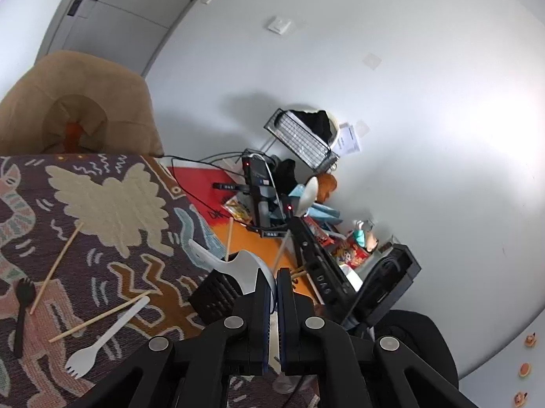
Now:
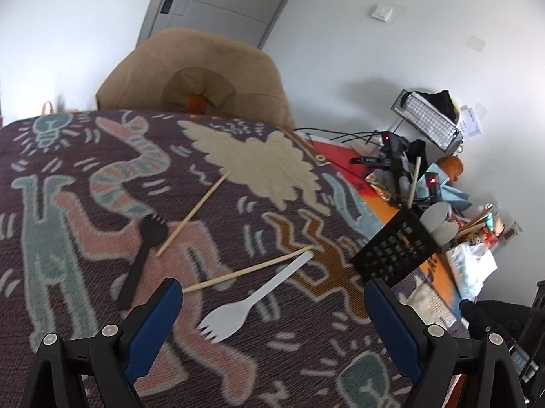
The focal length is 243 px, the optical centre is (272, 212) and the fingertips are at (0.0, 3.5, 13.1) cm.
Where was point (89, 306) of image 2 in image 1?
out of view
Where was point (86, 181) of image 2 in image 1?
out of view
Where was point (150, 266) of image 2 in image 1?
[28, 322]
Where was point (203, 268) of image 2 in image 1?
[62, 320]
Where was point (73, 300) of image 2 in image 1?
out of view
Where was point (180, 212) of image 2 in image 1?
[43, 272]
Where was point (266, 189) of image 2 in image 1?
[114, 237]
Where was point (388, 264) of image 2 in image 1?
[226, 301]
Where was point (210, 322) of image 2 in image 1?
[71, 363]
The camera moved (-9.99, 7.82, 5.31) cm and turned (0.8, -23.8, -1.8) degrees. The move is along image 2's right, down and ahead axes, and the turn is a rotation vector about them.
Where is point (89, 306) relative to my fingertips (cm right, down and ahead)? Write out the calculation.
In image 1: out of view, so can't triangulate
Depth by eye ≈ 14.9 cm
Right of the camera ≈ -15.3 cm
Down from the camera ≈ 7.9 cm
From the fingertips = (right, down, depth) - fingertips = (-15.3, 7.9, 14.9) - (0.0, 3.5, 13.1) = (-15.3, 4.4, 1.8) cm
Is that point where the fingertips would close? no
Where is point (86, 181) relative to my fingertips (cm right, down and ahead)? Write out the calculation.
In image 1: out of view, so can't triangulate
Depth by eye ≈ 23.0 cm
Right of the camera ≈ -22.6 cm
Down from the camera ≈ -3.8 cm
From the fingertips = (right, down, depth) - fingertips = (-22.6, -3.8, 23.0) - (0.0, 3.5, 13.1) = (-22.6, -7.3, 9.9) cm
Is that point where the fingertips would close? no
